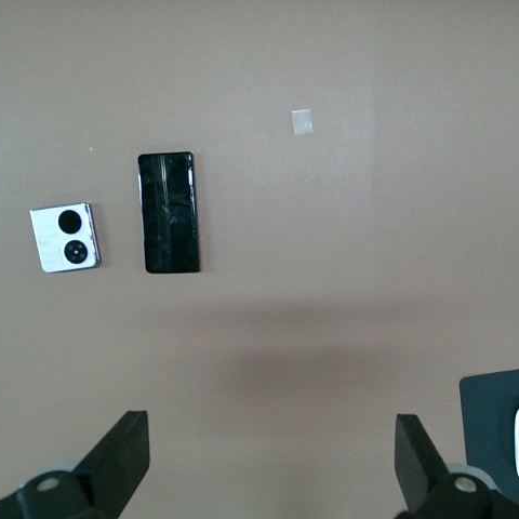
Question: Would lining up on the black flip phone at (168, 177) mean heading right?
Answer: Nope.

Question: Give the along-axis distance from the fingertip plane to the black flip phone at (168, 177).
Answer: 39 centimetres.

